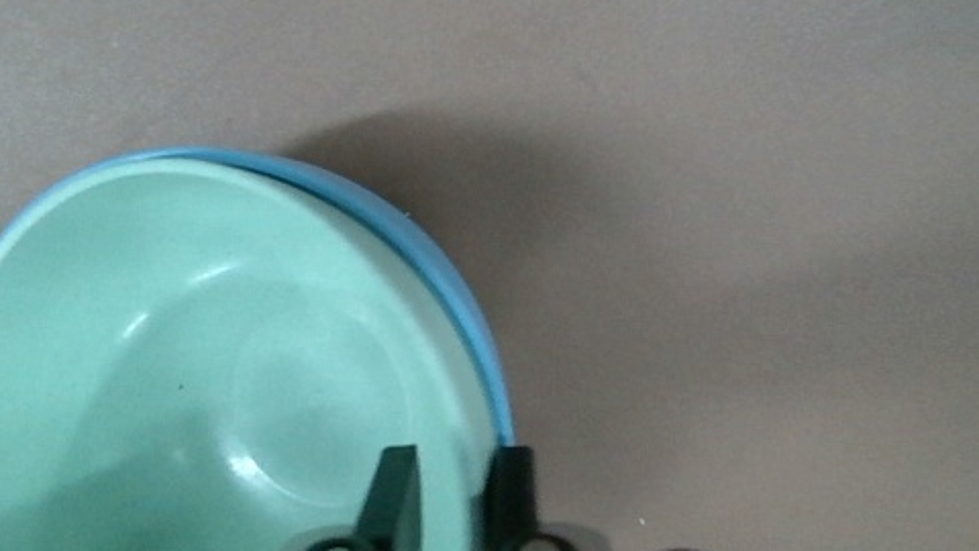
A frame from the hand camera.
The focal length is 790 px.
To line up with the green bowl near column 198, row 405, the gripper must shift left.
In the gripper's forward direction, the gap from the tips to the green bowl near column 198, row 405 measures 1.8 inches.
